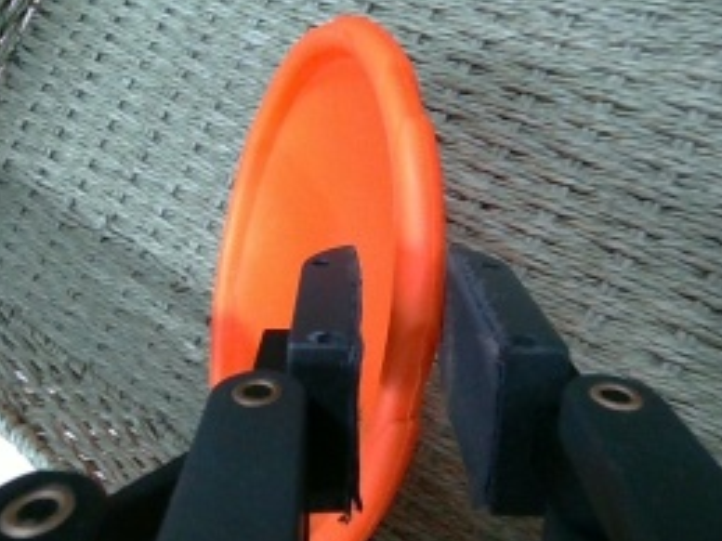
<question>Taking 40 cm as the threshold, is the orange plate at (335, 196) beyond it from the camera?</question>
<answer>no</answer>
<question>Can you measure the spot at (692, 319) to the orange plate at (335, 196)?</question>
<answer>11.3 cm</answer>
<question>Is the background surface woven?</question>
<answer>Yes, it is.</answer>
<question>What is the depth value of the spot at (692, 319)?</question>
<answer>18.4 cm</answer>
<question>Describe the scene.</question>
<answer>A black two-fingered gripper is positioned around the rim of a bright orange, round, shallow object that looks like a plate or flying disc. Behind it is a grey-brown woven surface resembling wicker.</answer>
<question>how much farther is the spot at (76, 29) compared to the spot at (466, 280)</question>
<answer>20.7 cm</answer>
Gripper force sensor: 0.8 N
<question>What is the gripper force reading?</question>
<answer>0.8 N</answer>
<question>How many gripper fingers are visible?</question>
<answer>Two</answer>
